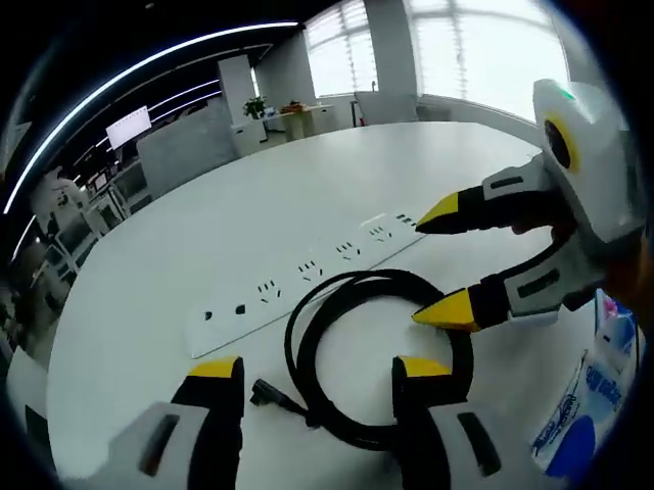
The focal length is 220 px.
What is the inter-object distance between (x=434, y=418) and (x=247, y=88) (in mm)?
6022

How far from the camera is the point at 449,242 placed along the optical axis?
20.4 centimetres

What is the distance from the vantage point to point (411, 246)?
8.21 inches

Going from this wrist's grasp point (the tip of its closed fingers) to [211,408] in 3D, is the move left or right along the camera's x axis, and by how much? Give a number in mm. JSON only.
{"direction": "left", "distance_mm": 40}

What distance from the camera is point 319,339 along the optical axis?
145mm

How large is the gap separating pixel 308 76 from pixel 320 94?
52.9 cm

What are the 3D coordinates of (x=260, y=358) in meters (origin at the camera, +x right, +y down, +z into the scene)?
(-0.046, 0.074, 0.145)

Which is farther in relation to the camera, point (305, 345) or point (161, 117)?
point (161, 117)

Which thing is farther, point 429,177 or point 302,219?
point 429,177

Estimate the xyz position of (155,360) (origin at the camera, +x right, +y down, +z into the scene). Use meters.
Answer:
(-0.159, 0.097, 0.144)

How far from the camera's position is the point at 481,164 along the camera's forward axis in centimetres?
37.2

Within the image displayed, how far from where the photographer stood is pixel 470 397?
0.315 feet

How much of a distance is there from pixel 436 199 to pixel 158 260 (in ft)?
1.39

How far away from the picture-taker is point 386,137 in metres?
0.57

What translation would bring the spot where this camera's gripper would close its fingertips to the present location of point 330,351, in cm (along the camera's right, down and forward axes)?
(0.8, 1.4, 1.9)

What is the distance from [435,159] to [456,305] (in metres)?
0.42

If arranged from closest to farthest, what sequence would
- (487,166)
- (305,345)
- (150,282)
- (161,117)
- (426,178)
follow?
(305,345) < (150,282) < (426,178) < (487,166) < (161,117)

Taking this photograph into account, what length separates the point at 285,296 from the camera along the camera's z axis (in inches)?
7.31

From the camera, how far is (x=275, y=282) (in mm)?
200

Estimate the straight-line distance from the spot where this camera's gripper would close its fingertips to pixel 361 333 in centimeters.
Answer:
4.0

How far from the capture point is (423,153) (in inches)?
16.91

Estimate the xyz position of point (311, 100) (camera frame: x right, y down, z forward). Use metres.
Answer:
(-0.220, -3.163, 3.438)

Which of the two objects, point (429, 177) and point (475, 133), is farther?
point (475, 133)

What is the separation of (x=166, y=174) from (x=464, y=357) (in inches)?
42.66

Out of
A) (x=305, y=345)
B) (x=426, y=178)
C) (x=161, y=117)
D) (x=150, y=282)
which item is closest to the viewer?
(x=305, y=345)

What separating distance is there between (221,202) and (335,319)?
1.065ft

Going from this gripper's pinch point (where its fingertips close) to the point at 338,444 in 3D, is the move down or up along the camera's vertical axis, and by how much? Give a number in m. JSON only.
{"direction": "down", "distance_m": 0.060}
